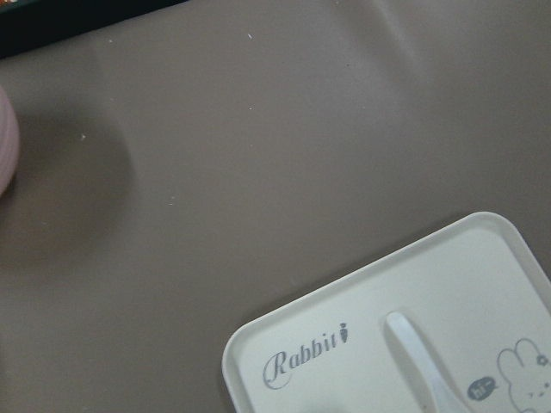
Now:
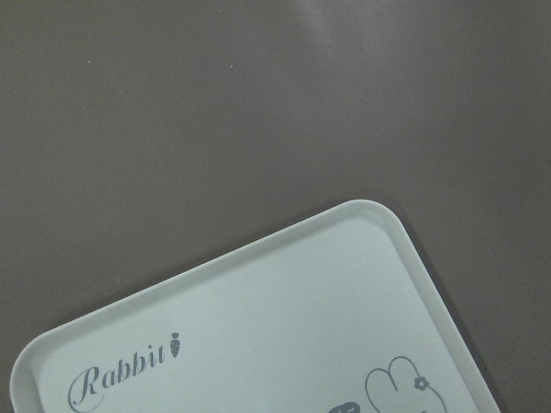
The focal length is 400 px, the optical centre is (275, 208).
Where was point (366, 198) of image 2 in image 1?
[485, 210]
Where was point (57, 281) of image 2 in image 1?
[244, 284]
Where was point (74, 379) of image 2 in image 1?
[267, 362]
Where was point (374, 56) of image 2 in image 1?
[477, 95]
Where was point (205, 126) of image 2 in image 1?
[347, 156]
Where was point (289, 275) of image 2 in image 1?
[428, 275]
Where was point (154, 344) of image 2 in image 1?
[327, 332]
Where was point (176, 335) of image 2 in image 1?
[344, 325]
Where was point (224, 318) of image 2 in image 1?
[380, 311]
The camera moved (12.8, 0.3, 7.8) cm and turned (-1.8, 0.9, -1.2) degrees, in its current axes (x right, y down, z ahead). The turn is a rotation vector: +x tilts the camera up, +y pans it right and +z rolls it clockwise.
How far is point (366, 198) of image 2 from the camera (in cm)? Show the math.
Same point in image 1: (485, 210)
Lens distortion: small
With the camera's turn undone = (485, 210) rotated by (1.8, -0.9, 1.2) degrees = (477, 202)
Shift in x = 477 - 366 = 111 px
Pixels from centre = 477 - 275 = 202 px
Depth = (focal length · move right - pixels from centre · move ahead) / shift = (400 · 12.8 - 202 · 7.8) / 111 = (5120 - 1575.6) / 111 = 3544.4 / 111 = 31.9 cm
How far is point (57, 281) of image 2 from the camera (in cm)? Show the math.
Same point in image 1: (244, 284)
Lens distortion: small
With the camera's turn undone = (244, 284) rotated by (1.8, -0.9, 1.2) degrees = (236, 270)
Shift in x = 236 - 57 = 179 px
Pixels from centre = 236 - 275 = -39 px
Depth = (focal length · move right - pixels from centre · move ahead) / shift = (400 · 12.8 - (-39) · 7.8) / 179 = (5120 - (-304.2)) / 179 = 5424.2 / 179 = 30.3 cm
